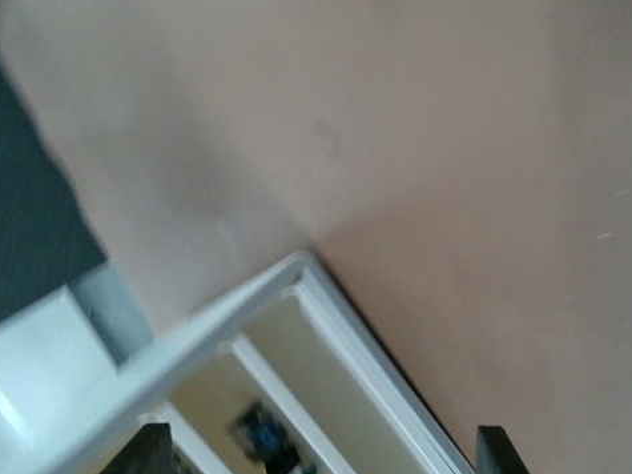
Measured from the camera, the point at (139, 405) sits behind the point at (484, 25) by 81 millimetres.
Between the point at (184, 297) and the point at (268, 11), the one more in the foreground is the point at (268, 11).
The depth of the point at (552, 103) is 226 millimetres.
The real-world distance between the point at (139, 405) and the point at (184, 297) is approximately 339 millimetres.
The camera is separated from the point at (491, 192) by 272 millimetres.
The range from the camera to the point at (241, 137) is 396 millimetres.
